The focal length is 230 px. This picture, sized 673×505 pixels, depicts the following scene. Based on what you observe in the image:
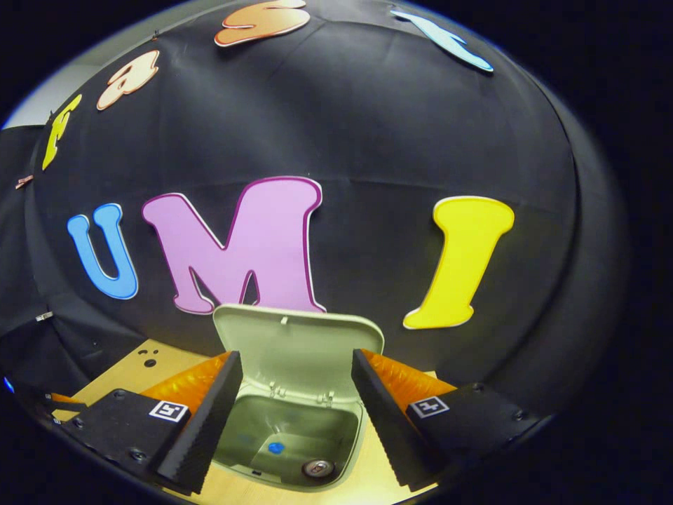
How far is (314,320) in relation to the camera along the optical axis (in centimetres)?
18.6

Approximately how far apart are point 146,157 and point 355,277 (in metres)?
0.456

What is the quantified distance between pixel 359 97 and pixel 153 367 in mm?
1003

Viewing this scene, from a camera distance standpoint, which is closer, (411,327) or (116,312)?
(411,327)

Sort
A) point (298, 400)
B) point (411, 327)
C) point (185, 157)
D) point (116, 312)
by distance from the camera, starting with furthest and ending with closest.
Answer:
point (116, 312) > point (411, 327) > point (185, 157) > point (298, 400)

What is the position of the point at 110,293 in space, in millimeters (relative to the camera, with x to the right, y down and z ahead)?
(-648, 133, 401)

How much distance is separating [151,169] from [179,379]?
414mm

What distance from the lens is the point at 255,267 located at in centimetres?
35.2

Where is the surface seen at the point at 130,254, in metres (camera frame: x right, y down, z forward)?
(-0.463, 0.001, 0.359)

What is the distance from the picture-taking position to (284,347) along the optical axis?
0.688 feet

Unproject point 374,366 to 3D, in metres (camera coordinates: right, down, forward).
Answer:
(0.026, 0.077, 0.120)

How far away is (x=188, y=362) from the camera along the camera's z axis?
574mm

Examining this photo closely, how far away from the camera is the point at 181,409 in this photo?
5.1cm

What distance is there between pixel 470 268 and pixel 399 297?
13.9 centimetres

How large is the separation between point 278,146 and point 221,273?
0.853 feet

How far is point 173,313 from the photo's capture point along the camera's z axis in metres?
0.439

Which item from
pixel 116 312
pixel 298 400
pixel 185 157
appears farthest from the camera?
pixel 116 312

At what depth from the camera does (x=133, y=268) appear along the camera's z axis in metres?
0.373

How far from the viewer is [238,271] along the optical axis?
14.09 inches

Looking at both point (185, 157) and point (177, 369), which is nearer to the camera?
point (185, 157)

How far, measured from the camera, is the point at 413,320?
1.285 ft

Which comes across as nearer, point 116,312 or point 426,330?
point 426,330

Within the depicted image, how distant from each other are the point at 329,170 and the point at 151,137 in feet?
1.123
